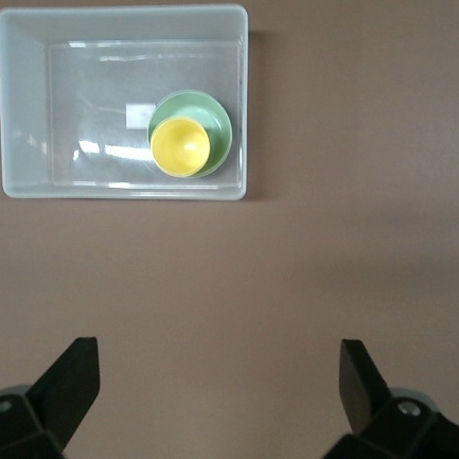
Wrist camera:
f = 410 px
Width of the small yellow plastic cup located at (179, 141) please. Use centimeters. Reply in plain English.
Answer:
Measured across, the small yellow plastic cup located at (179, 141) comes to 7.7 centimeters.
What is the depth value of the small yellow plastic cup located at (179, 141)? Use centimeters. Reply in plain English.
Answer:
Looking through the camera, the small yellow plastic cup located at (179, 141) is about 54.3 centimeters away.
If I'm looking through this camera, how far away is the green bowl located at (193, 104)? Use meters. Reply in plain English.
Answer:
The depth of the green bowl located at (193, 104) is 0.584 meters.
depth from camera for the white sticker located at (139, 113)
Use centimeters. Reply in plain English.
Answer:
The estimated depth of the white sticker located at (139, 113) from the camera is 61.8 centimeters.
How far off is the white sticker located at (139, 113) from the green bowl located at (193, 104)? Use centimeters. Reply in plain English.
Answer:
distance from the green bowl located at (193, 104) to the white sticker located at (139, 113) is roughly 9.3 centimeters
